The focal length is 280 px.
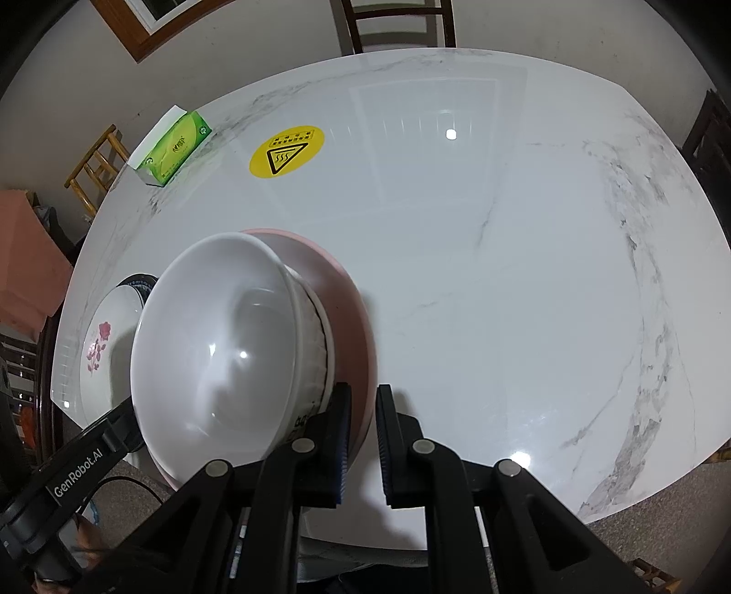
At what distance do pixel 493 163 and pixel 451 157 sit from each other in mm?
42

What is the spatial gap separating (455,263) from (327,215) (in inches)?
4.62

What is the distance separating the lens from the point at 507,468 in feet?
0.208

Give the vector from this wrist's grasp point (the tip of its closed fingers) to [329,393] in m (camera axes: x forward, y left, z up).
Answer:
(-0.021, 0.013, 0.006)

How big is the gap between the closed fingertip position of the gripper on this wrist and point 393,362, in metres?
0.059

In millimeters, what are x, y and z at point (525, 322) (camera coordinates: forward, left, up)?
(172, -115, -4)

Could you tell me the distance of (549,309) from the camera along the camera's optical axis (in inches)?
6.71

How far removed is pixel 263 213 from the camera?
254mm

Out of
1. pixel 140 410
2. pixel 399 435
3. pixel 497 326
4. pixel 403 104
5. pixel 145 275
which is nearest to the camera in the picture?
pixel 399 435

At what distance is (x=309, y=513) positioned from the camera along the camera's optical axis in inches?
6.40

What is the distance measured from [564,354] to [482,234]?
0.110 m

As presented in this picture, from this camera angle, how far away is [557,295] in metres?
0.172

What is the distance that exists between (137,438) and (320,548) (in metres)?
0.185

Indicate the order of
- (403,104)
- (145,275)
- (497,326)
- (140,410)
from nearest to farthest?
1. (140,410)
2. (497,326)
3. (145,275)
4. (403,104)

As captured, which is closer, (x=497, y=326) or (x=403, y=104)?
(x=497, y=326)

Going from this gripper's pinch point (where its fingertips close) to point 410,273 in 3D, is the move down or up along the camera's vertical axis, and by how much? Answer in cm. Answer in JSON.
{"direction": "up", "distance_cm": 6.8}

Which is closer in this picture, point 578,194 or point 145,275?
point 578,194

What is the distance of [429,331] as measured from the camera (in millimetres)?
186

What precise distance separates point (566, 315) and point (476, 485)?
0.163 metres

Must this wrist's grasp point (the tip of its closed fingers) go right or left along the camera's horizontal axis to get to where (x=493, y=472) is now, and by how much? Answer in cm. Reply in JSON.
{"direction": "right", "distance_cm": 3.7}

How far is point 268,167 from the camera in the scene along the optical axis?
27.9 cm

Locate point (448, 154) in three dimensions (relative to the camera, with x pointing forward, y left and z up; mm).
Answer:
(232, -86, 158)

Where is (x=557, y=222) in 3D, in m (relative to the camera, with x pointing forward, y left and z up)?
(0.188, -0.169, 0.080)

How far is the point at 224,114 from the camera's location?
38.3 centimetres

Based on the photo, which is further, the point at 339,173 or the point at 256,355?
the point at 339,173

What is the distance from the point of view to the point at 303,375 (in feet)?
0.314

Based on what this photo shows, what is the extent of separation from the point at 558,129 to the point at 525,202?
162 mm
